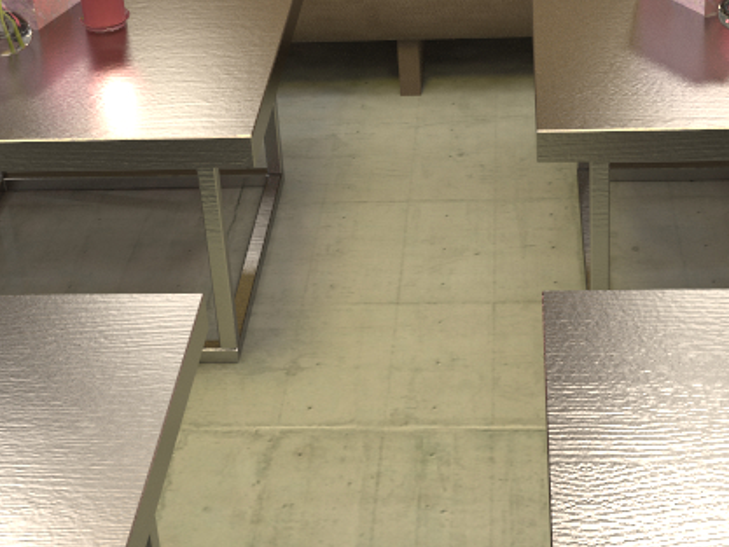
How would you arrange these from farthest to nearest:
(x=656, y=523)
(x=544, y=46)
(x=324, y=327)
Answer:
(x=324, y=327) > (x=544, y=46) > (x=656, y=523)

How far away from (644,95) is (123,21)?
78 centimetres

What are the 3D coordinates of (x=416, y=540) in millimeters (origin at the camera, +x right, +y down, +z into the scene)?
(64, 321, 1946)

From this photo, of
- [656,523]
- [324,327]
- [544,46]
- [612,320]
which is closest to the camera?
[656,523]

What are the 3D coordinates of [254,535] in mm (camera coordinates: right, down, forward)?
(-135, 319, 1972)

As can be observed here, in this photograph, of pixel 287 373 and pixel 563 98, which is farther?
pixel 287 373

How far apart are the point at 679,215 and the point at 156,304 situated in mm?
1119

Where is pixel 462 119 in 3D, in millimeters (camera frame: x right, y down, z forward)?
(180, -281, 2824)

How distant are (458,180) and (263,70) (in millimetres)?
617

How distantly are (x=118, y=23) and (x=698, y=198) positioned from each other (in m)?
0.99

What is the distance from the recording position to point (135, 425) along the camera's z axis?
1.50m

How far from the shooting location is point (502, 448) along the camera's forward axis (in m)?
2.07

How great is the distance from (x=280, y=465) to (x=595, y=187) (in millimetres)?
550

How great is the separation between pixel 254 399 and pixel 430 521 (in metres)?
0.35

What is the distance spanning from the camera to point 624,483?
1.39m

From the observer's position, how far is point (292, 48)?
3.13 meters

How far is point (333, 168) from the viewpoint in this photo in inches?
107

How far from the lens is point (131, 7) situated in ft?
7.65

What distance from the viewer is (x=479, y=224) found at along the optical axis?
2525 mm

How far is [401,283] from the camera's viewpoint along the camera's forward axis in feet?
7.87

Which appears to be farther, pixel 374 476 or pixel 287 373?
pixel 287 373

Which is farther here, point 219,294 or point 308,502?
point 219,294

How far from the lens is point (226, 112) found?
2.02 meters
